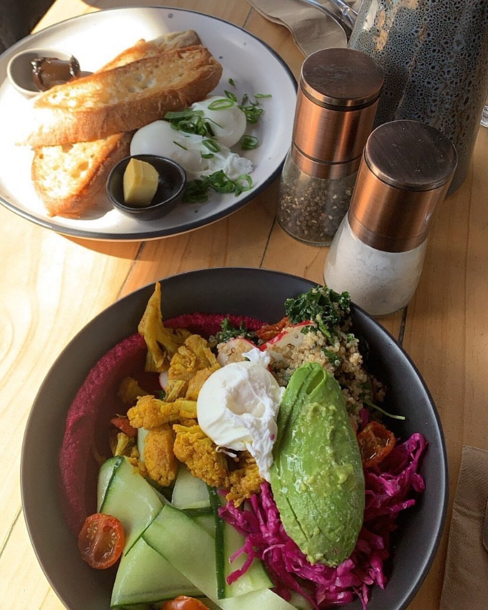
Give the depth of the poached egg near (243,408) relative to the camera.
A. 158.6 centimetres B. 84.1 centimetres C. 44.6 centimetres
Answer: C
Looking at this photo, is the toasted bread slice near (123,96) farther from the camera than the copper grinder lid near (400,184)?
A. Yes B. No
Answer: A
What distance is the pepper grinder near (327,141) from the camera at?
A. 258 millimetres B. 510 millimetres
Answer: B
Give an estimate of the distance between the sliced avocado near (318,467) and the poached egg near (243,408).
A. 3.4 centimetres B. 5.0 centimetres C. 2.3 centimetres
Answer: B
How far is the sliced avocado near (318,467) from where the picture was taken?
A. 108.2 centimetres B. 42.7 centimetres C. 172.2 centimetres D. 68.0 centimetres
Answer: B
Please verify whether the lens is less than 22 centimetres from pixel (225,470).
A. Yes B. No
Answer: B
